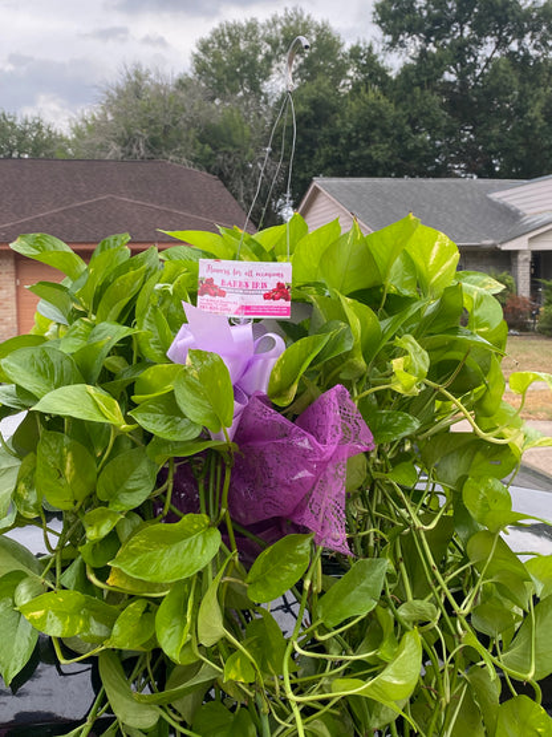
* **viewer distance to the purple ribbon bow at <232, 351>:** 41.9 inches
* **the wire hook at <292, 57> distance to camera:** 48.5 inches
* **distance between the pink gift tag at <244, 288> and the purple ribbon bow at <232, 351>:** 3.6 inches
* **distance camera to the green leaf at <170, 550>:** 39.0 inches
